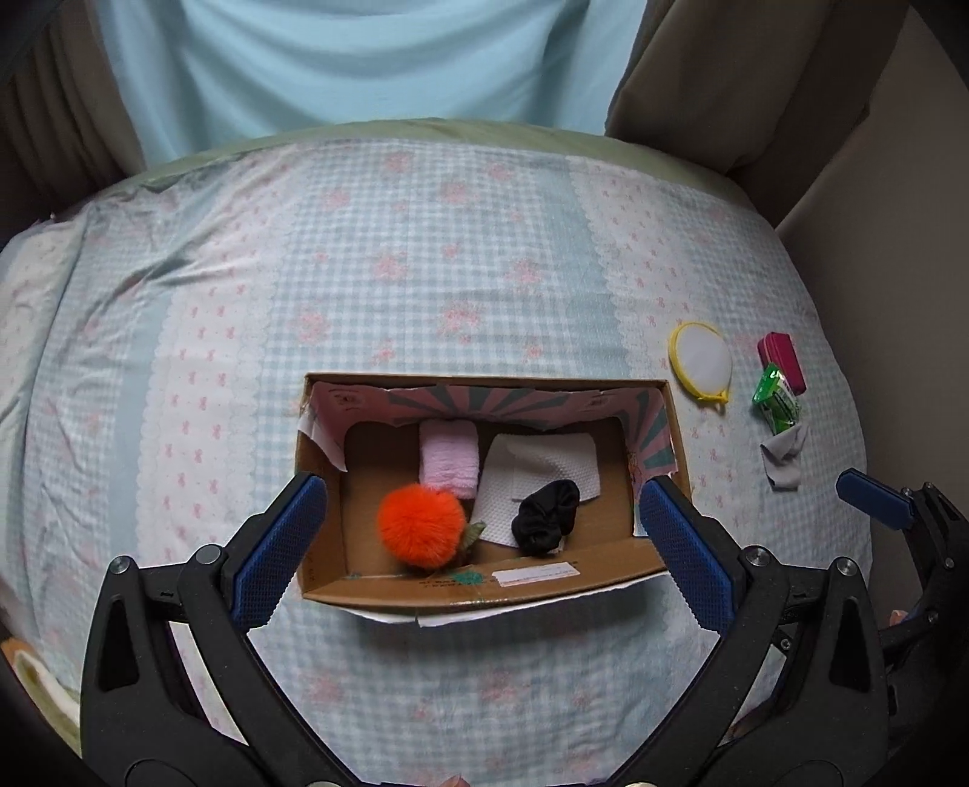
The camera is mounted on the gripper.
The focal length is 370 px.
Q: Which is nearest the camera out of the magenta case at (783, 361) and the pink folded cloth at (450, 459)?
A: The nearer to the camera, of the magenta case at (783, 361) and the pink folded cloth at (450, 459), is the pink folded cloth.
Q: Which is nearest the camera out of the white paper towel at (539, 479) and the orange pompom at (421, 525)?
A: The nearer to the camera, of the white paper towel at (539, 479) and the orange pompom at (421, 525), is the orange pompom.
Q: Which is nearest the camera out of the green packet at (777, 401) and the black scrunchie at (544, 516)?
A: The nearer to the camera, of the green packet at (777, 401) and the black scrunchie at (544, 516), is the black scrunchie.
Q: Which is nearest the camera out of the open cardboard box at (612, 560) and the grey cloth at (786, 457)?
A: The nearer to the camera, of the open cardboard box at (612, 560) and the grey cloth at (786, 457), is the open cardboard box.
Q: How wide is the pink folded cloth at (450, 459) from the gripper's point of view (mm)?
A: The pink folded cloth at (450, 459) measures 53mm across.
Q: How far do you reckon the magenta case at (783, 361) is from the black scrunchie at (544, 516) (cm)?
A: In the real scene, the magenta case at (783, 361) and the black scrunchie at (544, 516) are separated by 44.1cm, point to point.
